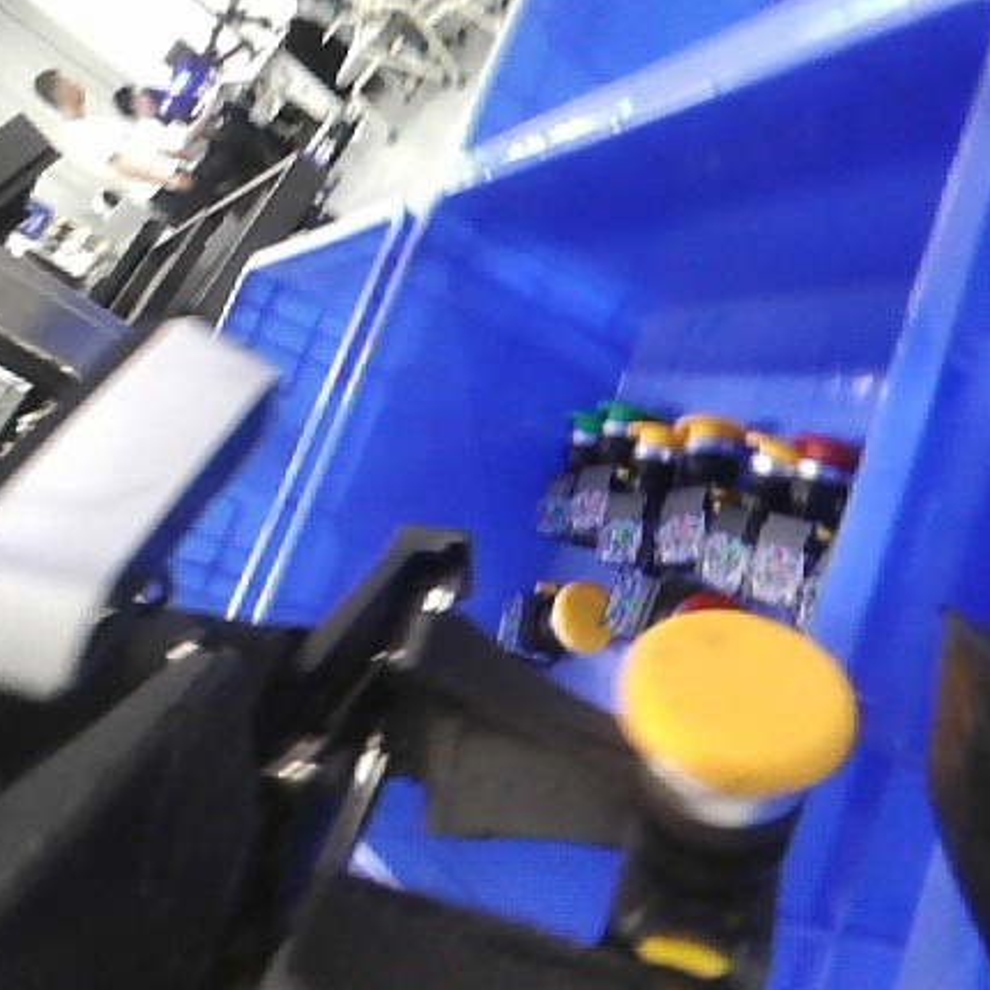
**What direction, left or right, puts the gripper in line with the held yellow button @ (742, 710)? Answer in JSON.**
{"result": "right"}

**Guess how far the held yellow button @ (742, 710) is from the lens. (in meters) Answer in JSON.**
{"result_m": 0.154}

